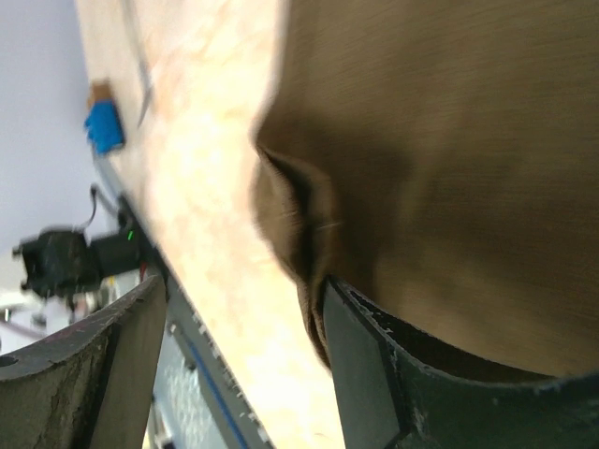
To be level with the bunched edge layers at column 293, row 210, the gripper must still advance 1.3 inches.
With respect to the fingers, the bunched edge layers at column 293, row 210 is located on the right.
